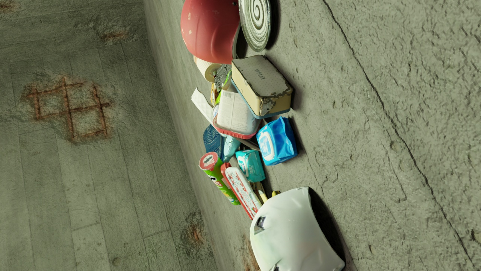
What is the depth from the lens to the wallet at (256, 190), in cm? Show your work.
Edge pixels: (251, 182), (262, 205)
True size across the line of sight: about 8.0 cm
Size in pixels = sqrt((262 - 251)^2 + (205 - 182)^2) = 25 px
Focal length: about 340 px
Distance from the camera = focal length * true size / size in pixels = 340 * 8.0 / 25 = 108.8 cm
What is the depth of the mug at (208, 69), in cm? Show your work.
Edge pixels: (193, 56), (221, 65)
True size across the line of sight: about 9.9 cm
Size in pixels = sqrt((221 - 193)^2 + (65 - 56)^2) = 29 px
Distance from the camera = focal length * true size / size in pixels = 340 * 9.9 / 29 = 116.1 cm
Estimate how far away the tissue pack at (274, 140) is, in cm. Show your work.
Edge pixels: (270, 122), (283, 161)
True size across the line of sight: about 9.8 cm
Size in pixels = sqrt((283 - 270)^2 + (161 - 122)^2) = 41 px
Distance from the camera = focal length * true size / size in pixels = 340 * 9.8 / 41 = 81.3 cm
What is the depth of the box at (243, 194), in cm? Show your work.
Edge pixels: (224, 162), (256, 213)
True size across the line of sight: about 18.4 cm
Size in pixels = sqrt((256 - 224)^2 + (213 - 162)^2) = 60 px
Distance from the camera = focal length * true size / size in pixels = 340 * 18.4 / 60 = 104.3 cm
